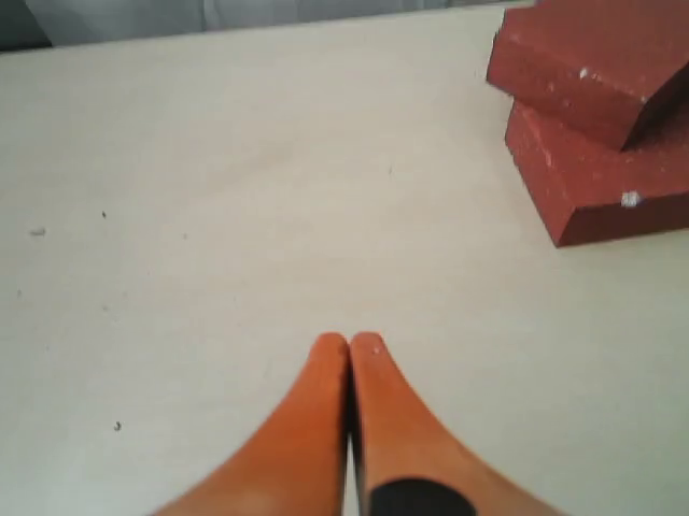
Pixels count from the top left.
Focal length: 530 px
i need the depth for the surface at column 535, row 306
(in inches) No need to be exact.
14 inches

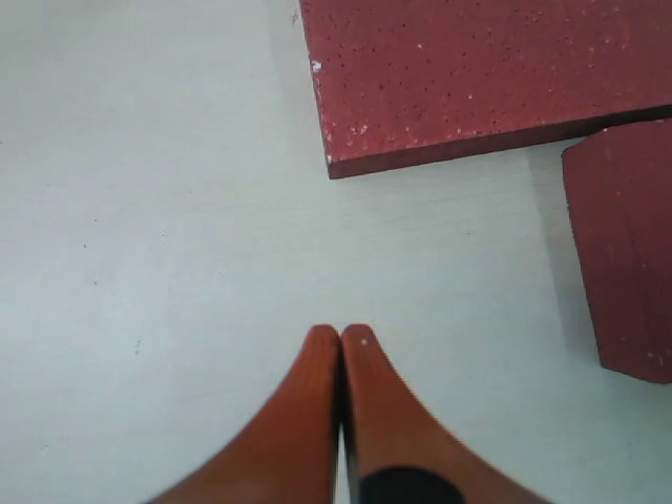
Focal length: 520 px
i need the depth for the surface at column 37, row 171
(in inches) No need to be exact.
11 inches

